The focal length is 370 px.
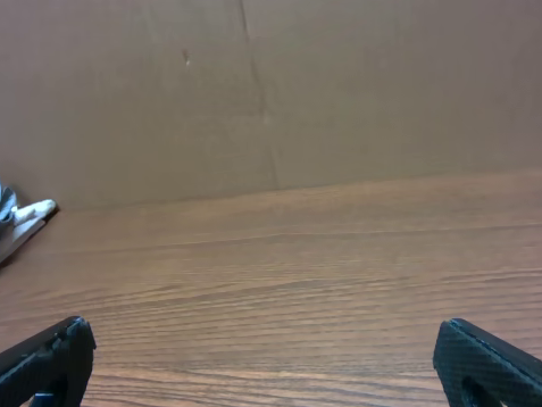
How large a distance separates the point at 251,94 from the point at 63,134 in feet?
1.157

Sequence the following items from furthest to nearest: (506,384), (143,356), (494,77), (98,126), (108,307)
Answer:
(98,126) → (494,77) → (108,307) → (143,356) → (506,384)

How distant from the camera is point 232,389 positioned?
11.79 inches

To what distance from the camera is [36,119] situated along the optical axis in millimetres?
640

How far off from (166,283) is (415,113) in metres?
0.429

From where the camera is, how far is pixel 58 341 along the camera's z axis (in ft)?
0.259

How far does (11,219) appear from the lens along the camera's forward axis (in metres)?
0.607

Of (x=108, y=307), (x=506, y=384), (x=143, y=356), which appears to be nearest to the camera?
(x=506, y=384)

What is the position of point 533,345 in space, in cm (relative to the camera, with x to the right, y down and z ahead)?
(20.5, 11.1, 29.0)

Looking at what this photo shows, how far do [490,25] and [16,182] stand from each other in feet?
2.794

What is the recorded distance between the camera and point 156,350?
1.152ft

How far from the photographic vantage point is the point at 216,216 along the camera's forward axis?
0.594 meters

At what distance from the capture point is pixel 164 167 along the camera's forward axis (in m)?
0.654

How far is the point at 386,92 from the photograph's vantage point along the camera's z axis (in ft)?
1.790

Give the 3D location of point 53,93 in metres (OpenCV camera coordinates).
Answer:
(-0.367, -0.186, 0.611)

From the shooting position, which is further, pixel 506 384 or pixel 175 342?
pixel 175 342

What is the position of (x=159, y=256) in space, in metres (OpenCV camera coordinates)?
(-0.156, 0.074, 0.512)

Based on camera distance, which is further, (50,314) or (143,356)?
(50,314)

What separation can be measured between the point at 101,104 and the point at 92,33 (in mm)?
109

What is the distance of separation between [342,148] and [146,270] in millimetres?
349

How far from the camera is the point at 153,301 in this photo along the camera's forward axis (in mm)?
422

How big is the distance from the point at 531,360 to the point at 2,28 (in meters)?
0.755

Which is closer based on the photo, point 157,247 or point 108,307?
point 108,307
